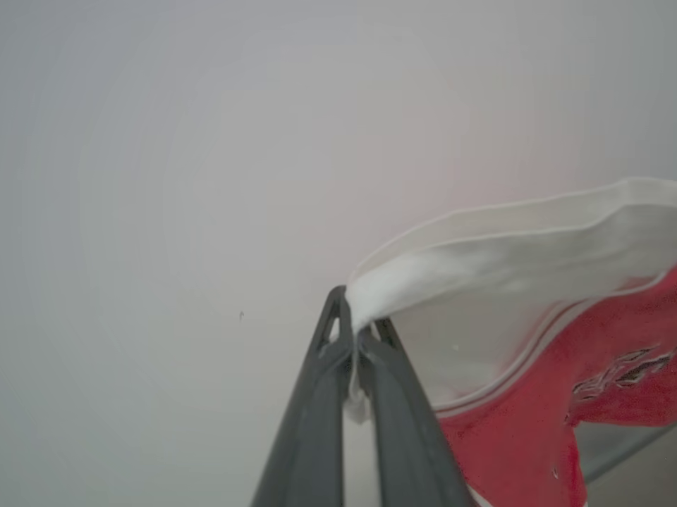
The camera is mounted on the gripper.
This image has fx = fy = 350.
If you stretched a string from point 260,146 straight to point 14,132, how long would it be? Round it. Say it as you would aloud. seven inches
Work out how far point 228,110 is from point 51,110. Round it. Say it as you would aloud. five inches
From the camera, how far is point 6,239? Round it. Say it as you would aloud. ten inches
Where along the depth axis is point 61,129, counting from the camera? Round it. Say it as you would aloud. ten inches
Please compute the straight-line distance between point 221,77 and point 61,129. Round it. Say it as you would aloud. five inches
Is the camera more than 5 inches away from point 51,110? yes
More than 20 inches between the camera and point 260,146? no
